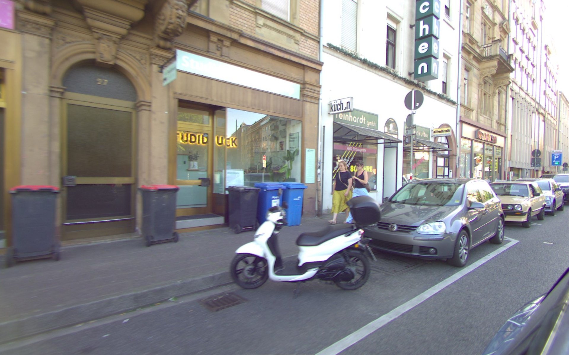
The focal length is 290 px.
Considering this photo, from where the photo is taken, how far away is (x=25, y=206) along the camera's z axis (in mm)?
4088

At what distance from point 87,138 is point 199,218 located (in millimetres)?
2609

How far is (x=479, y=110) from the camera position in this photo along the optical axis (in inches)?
745

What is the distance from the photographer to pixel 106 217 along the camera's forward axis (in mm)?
5724

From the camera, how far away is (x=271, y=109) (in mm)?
7758

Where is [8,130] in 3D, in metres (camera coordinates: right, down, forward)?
(-4.15, -0.64, 4.48)

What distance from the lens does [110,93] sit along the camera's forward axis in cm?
573

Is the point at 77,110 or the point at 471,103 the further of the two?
the point at 471,103

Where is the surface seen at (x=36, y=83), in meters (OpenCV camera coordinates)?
(-3.88, -1.38, 4.66)

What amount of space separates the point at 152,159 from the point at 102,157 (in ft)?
2.95

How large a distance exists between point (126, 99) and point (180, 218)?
257 cm

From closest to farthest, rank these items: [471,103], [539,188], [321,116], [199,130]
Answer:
[199,130] < [321,116] < [539,188] < [471,103]

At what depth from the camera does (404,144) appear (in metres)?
13.6

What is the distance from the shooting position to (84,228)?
5.48m

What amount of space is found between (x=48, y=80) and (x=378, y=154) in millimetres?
9994

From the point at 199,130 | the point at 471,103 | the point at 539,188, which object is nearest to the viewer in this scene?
the point at 199,130

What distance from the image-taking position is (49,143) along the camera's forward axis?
4839mm

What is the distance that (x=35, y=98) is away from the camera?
4.69 m

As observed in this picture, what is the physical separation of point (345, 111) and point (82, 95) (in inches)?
293

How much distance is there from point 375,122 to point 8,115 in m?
10.3

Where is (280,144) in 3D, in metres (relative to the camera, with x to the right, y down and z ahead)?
(-0.01, -0.87, 8.85)

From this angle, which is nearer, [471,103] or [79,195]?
[79,195]

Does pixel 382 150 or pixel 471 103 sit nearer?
pixel 382 150
